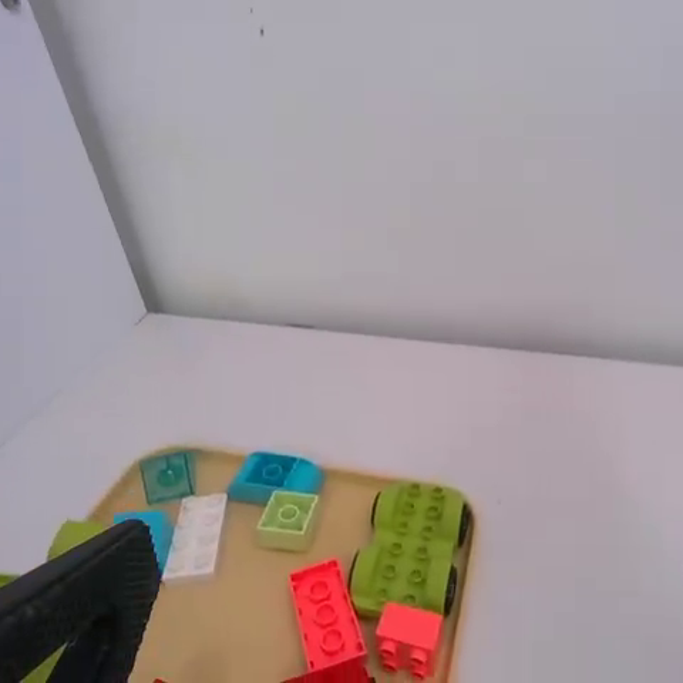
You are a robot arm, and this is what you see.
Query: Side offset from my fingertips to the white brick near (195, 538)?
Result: Left: 151 mm.
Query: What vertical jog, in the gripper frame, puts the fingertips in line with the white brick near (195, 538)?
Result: Down: 204 mm.
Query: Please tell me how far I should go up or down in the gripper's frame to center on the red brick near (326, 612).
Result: Down: 206 mm.
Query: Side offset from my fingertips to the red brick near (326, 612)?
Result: Left: 56 mm.
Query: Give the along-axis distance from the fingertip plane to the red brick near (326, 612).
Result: Approx. 149 mm.
